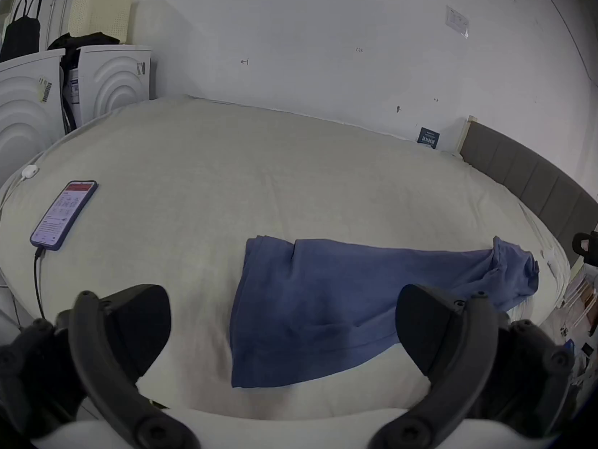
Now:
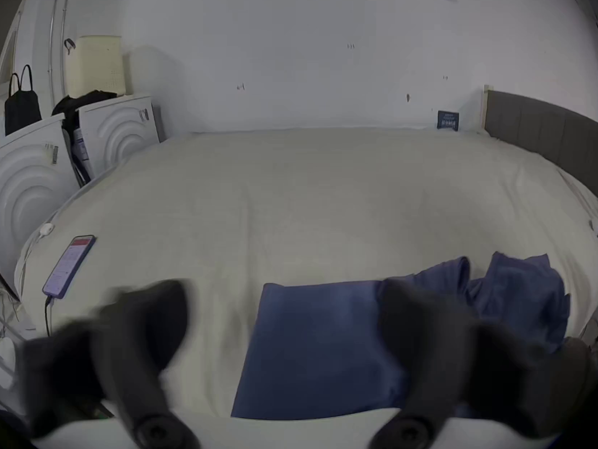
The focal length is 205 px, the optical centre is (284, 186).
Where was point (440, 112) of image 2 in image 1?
[423, 129]
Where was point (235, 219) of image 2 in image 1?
[256, 183]
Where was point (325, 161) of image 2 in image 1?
[325, 149]
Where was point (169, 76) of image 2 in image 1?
[175, 34]
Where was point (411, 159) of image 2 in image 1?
[396, 164]
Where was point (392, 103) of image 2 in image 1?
[383, 111]
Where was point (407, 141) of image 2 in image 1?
[392, 148]
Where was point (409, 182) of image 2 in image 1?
[395, 181]
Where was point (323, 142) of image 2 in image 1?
[319, 132]
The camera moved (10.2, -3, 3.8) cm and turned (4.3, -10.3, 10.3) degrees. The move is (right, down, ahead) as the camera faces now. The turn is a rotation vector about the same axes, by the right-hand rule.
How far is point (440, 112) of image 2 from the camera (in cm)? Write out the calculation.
Same point in image 1: (423, 129)
Lens distortion: too large to triangulate
Depth ~ 97.9 cm
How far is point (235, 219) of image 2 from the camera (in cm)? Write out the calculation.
Same point in image 1: (256, 183)
Lens distortion: small
Without the rotation = (256, 183) rotated by (-4.3, 10.3, -10.3) degrees = (294, 200)
Disparity in x = 294 - 235 = 59 px
Pixels from centre = 294 - 284 = 10 px
Depth = (focal length * move right - pixels from centre * move ahead) / disparity = (205 * 10.2 - 10 * 3.8) / 59 = (2091 - 38) / 59 = 2053 / 59 = 34.8 cm
